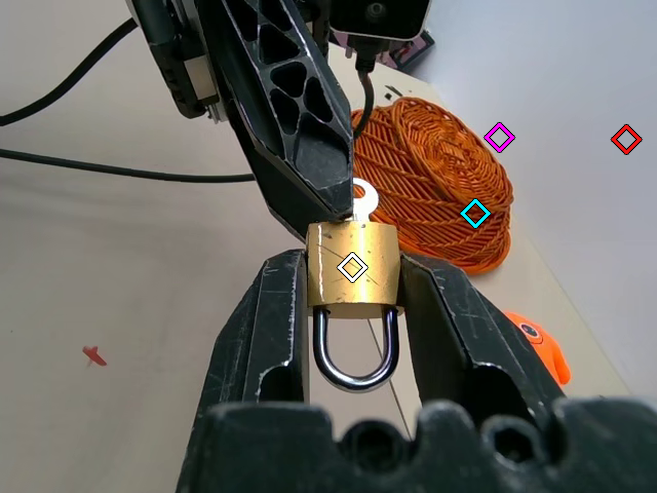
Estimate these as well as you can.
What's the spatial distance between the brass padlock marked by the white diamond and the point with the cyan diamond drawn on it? approximately 15.9 inches
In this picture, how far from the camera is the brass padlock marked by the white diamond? approximately 4.0 inches
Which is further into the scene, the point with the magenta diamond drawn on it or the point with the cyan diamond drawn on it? the point with the magenta diamond drawn on it
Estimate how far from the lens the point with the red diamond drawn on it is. approximately 22.6 inches
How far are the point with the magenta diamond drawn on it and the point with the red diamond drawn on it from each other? approximately 7.8 inches
